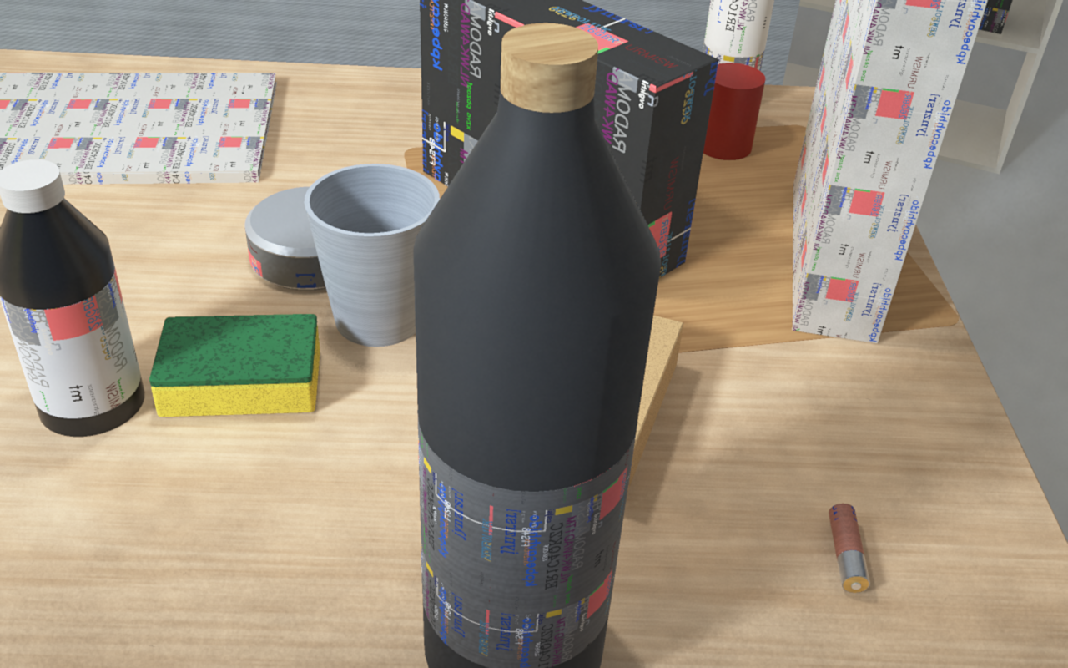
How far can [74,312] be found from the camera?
577mm

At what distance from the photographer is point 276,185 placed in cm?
84.5

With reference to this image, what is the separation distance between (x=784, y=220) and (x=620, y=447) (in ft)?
1.56

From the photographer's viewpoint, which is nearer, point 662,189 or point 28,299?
point 28,299

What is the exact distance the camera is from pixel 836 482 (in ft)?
2.06

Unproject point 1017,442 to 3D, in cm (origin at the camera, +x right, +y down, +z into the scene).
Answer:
(29.3, 6.5, 66.2)

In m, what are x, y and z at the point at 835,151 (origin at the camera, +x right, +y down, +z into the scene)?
(0.181, -0.110, 0.658)

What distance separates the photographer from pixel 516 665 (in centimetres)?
47.4

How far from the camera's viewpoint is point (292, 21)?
1283 mm

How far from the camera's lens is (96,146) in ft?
2.81

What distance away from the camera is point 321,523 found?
58.7 centimetres

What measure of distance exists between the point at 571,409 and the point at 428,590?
0.14m

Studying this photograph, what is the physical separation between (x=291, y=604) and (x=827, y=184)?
397mm

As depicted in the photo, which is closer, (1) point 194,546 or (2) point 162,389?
(1) point 194,546

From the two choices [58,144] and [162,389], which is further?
[58,144]

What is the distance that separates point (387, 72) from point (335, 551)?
1.828 ft

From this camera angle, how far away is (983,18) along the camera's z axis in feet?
7.16
